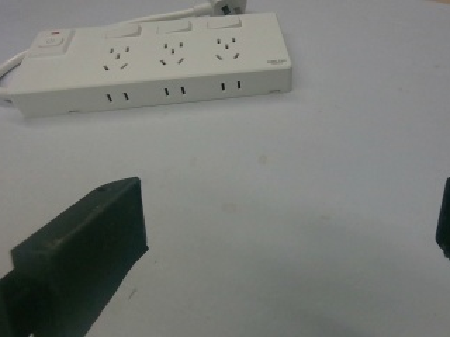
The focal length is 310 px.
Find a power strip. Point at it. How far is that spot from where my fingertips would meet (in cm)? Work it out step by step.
Where the fingertips would meet: pixel (285, 185), depth ≈ 11.2 cm
Power strip: pixel (196, 59), depth ≈ 24.0 cm
Forward = object depth − fingertip depth = 24.0 − 11.2 = 12.8 cm
Right of the fingertips ≈ -6.0 cm
Down from the fingertips ≈ -9.2 cm
Straight-line distance = √(forward² + right² + down²) = √(12.8² + (-6.0)² + (-9.2)²) = 16.9 cm
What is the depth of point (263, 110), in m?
0.239
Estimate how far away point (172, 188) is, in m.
0.197
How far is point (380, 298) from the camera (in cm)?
15.5
